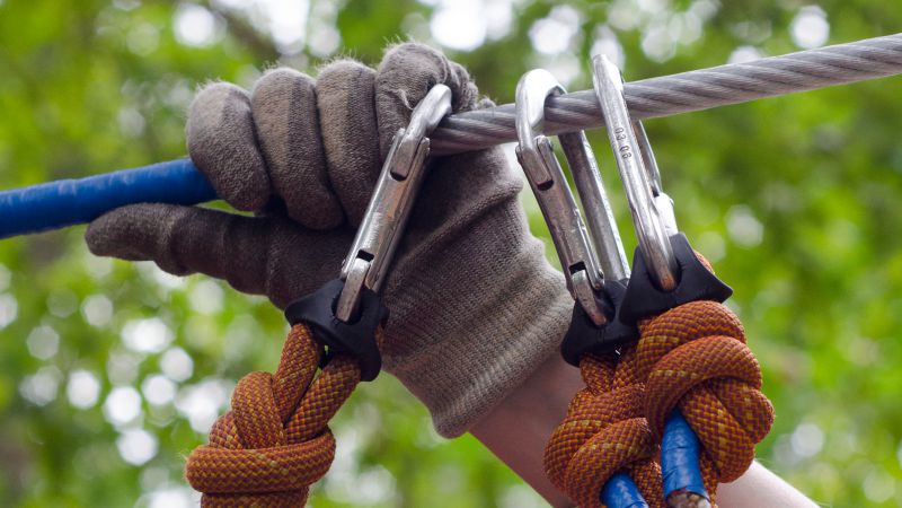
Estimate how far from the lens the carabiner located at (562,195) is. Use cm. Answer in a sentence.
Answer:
The camera is separated from the carabiner located at (562,195) by 55.3 cm.
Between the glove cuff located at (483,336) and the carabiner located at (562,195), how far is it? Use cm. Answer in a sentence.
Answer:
The glove cuff located at (483,336) lies at a distance from the carabiner located at (562,195) of about 9.4 cm.
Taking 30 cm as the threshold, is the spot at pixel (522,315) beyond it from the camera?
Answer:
yes
